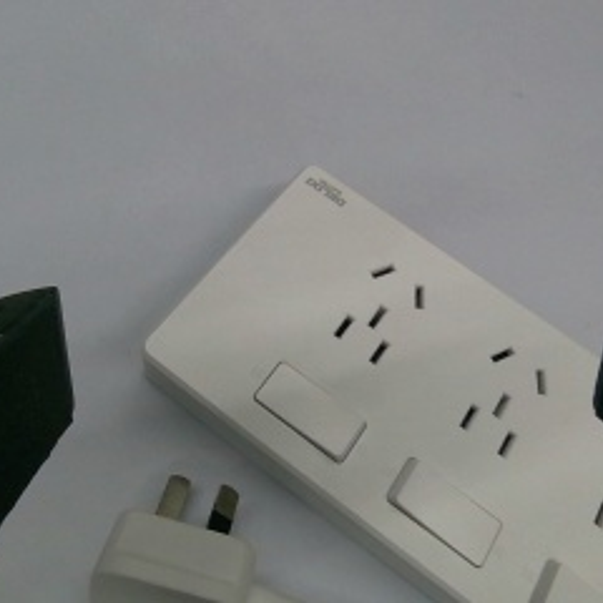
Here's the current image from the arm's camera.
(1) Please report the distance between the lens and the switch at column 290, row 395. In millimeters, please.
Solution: 149 mm
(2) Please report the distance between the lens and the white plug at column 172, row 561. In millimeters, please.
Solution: 121 mm
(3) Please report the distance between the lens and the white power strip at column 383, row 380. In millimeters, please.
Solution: 155 mm
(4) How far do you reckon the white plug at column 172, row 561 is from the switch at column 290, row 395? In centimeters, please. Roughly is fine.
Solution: 5 cm
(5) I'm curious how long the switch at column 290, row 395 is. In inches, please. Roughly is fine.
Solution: 1 in
